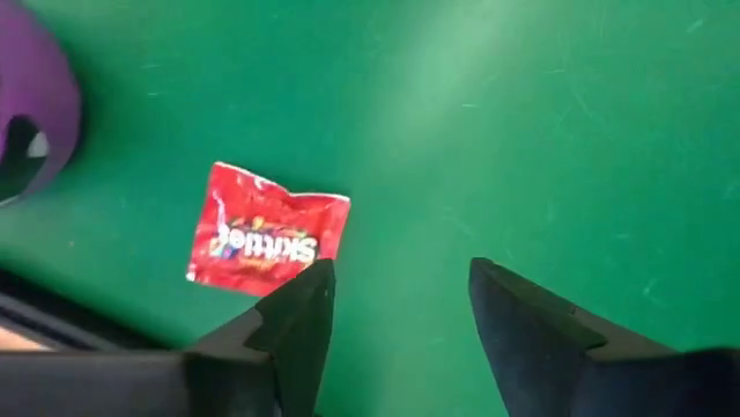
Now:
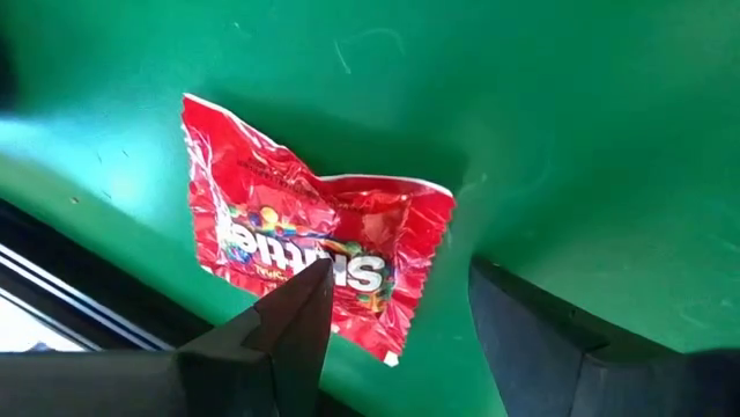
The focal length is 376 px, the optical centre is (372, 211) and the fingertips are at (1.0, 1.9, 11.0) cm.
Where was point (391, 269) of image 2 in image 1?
[319, 245]
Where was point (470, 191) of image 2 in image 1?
[354, 201]
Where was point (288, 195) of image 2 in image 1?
[272, 207]
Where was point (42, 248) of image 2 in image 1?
[8, 286]
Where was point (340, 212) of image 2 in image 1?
[298, 214]
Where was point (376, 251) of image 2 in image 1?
[313, 235]
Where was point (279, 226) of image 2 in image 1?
[261, 226]
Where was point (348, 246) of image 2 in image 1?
[300, 233]
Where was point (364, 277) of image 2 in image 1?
[306, 252]
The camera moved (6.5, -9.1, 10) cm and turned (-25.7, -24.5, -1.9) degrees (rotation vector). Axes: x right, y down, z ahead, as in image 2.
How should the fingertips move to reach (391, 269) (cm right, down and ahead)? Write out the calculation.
In image 1: (319, 245)
Lens distortion: small
Corrected for the turn = (319, 245) rotated by (25.7, 24.5, 1.9) degrees = (490, 66)
Parallax in y = 66 - 269 = -203 px
Pixels from centre = 66 - 211 = -145 px
Depth = (focal length · move down - pixels from centre · move ahead) / parallax = (376 · (-9.1) - (-145) · 10) / (-203) = (-3421.6 - (-1450)) / (-203) = -1971.6 / (-203) = 9.7 cm
Right of the camera = (x - centre x) · depth / focal length = (391 - 372) · 9.7 / 376 = 0.5 cm
Down from the camera = (y - centre y) · depth / focal length = (269 - 211) · 9.7 / 376 = 1.5 cm
From the fingertips = (right, down, depth) - fingertips = (0.5, 1.5, 9.7) - (1.0, 1.9, 11.0) = (-0.5, -0.4, -1.3) cm
Between the fingers? yes
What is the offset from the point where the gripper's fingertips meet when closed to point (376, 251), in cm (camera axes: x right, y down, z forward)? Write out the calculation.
In image 1: (313, 235)
Lens distortion: small
Corrected for the turn = (313, 235) rotated by (25.7, 24.5, 1.9) degrees = (484, 55)
Parallax in y = 55 - 251 = -196 px
Pixels from centre = 55 - 211 = -156 px
Depth = (focal length · move down - pixels from centre · move ahead) / parallax = (376 · (-9.1) - (-156) · 10) / (-196) = (-3421.6 - (-1560)) / (-196) = -1861.6 / (-196) = 9.5 cm
Right of the camera = (x - centre x) · depth / focal length = (376 - 372) · 9.5 / 376 = 0.1 cm
Down from the camera = (y - centre y) · depth / focal length = (251 - 211) · 9.5 / 376 = 1.0 cm
From the fingertips = (right, down, depth) - fingertips = (0.1, 1.0, 9.5) - (1.0, 1.9, 11.0) = (-0.9, -0.9, -1.5) cm
Between the fingers? maybe
